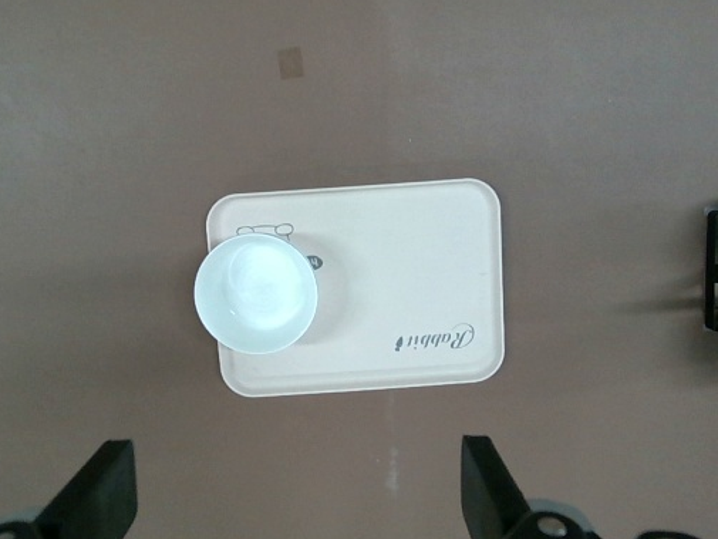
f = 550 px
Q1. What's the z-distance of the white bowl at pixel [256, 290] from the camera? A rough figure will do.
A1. Depth: 57 cm.

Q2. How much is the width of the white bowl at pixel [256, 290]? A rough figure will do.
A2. Approximately 12 cm.

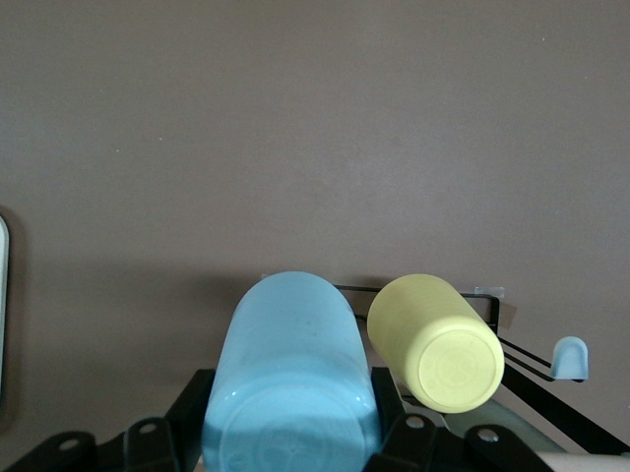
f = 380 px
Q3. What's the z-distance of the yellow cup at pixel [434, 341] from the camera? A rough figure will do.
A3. Depth: 22 cm.

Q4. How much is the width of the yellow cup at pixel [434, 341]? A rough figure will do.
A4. Approximately 6 cm.

